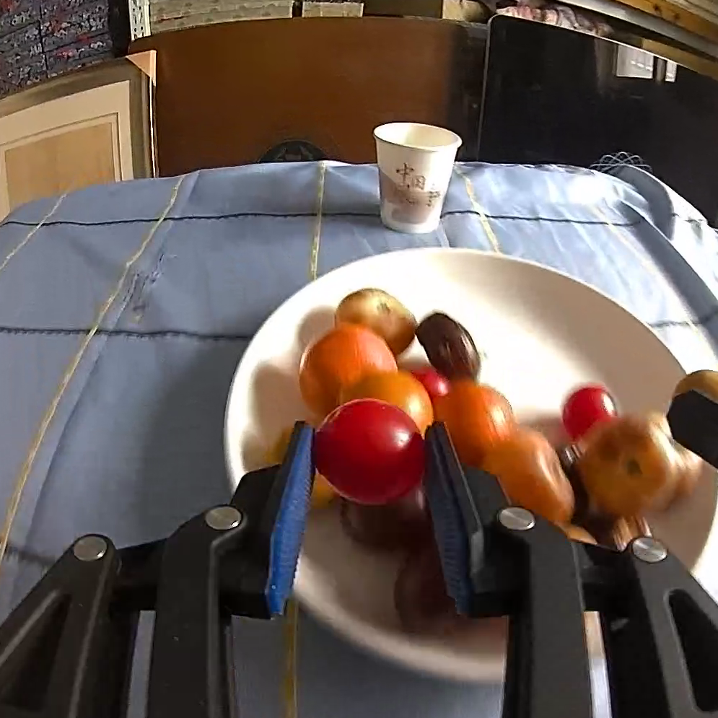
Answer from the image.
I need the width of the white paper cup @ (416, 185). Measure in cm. About 6.0 cm across.
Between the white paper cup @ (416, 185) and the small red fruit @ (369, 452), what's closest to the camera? Looks like the small red fruit.
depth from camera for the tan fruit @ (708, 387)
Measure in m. Roughly 0.114 m.
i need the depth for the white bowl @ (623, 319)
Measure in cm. 25.8 cm, roughly.
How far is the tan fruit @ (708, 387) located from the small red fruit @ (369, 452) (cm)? I get 11.3 cm.
